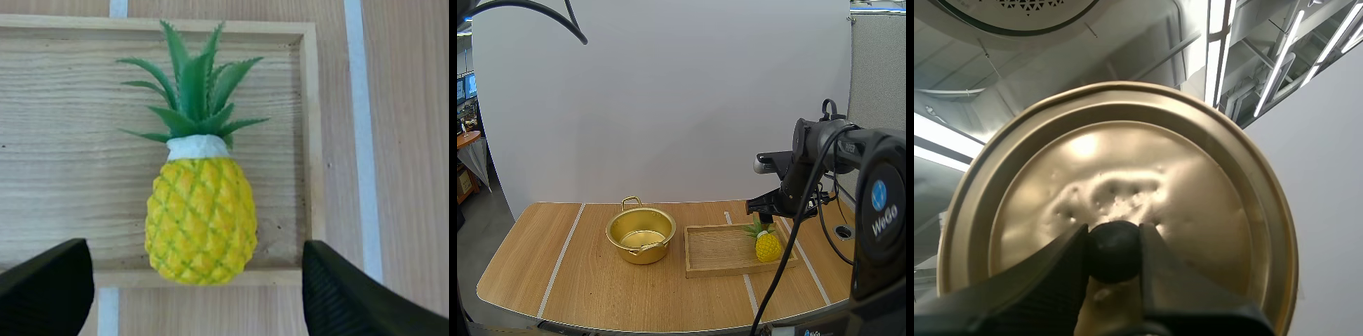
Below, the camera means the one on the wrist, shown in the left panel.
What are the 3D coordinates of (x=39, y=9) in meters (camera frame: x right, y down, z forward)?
(-0.124, -0.107, 0.256)

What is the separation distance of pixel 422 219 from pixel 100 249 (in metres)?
0.204

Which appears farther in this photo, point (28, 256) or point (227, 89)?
point (28, 256)

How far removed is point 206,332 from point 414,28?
24.7 centimetres

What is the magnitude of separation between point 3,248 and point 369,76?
10.05 inches

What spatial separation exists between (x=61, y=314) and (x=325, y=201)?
17.8cm

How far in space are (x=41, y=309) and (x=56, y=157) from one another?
0.161 m

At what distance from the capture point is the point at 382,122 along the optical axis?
0.250 m

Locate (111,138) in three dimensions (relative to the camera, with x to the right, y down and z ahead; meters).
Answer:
(-0.069, -0.019, 0.238)

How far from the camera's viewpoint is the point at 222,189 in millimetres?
181

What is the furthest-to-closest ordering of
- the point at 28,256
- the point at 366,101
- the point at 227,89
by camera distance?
the point at 366,101, the point at 28,256, the point at 227,89

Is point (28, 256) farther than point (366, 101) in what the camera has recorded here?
No

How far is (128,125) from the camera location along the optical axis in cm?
23.9

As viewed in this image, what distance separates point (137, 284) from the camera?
0.213m

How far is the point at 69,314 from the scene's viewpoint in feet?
0.347

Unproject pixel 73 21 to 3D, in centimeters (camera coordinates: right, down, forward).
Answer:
(-9.1, -8.9, 23.1)

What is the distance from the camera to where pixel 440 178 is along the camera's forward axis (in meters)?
0.247

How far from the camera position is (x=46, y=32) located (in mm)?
236

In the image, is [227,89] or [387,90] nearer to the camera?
[227,89]

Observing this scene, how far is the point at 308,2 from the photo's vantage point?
10.21 inches

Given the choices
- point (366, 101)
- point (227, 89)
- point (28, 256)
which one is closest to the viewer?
point (227, 89)

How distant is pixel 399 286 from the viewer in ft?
0.782

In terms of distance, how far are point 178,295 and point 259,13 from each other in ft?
0.634
